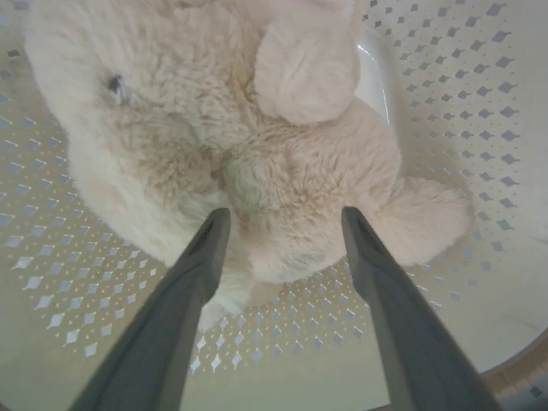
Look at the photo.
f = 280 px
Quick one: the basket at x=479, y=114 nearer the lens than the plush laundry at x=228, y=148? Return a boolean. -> False
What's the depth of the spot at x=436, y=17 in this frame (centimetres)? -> Around 15.0 centimetres.
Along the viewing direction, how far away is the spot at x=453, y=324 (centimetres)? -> Around 15.0 centimetres.
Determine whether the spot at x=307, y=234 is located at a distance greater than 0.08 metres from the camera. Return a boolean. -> True
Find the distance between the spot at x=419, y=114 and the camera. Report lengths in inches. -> Around 7.9 inches.
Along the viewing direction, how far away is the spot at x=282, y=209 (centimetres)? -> Around 13.8 centimetres.
